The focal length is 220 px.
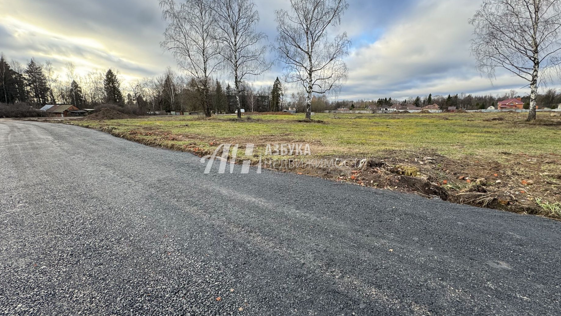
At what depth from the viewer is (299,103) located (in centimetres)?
7764

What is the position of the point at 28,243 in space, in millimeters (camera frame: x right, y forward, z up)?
(-2368, 2051, -802)

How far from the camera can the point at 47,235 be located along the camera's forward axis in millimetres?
2185

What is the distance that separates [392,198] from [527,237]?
4.44ft

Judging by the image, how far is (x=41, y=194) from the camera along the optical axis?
3252 millimetres

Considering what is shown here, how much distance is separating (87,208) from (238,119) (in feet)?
57.1

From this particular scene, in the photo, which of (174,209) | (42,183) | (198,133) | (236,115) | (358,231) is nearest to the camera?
(358,231)

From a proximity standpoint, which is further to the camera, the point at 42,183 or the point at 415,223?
the point at 42,183

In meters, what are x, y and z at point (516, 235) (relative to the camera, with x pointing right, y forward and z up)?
(2.46, 2.20, -0.81)

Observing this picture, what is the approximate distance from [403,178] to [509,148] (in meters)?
5.73

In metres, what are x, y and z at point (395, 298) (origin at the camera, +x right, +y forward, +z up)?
(0.78, 1.44, -0.95)

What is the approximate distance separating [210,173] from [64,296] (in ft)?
10.0

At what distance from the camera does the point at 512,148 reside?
21.7 ft

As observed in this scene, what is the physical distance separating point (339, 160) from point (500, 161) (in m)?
3.76

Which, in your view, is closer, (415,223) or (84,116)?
(415,223)

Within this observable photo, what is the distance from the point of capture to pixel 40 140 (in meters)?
8.54

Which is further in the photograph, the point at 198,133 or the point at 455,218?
the point at 198,133

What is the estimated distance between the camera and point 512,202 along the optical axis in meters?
2.97

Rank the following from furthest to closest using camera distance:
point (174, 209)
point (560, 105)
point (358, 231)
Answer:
point (560, 105)
point (174, 209)
point (358, 231)

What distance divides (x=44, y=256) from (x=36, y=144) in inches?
355

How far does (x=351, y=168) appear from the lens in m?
4.62

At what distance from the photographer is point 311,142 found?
839 centimetres

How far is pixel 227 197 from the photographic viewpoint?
10.4ft
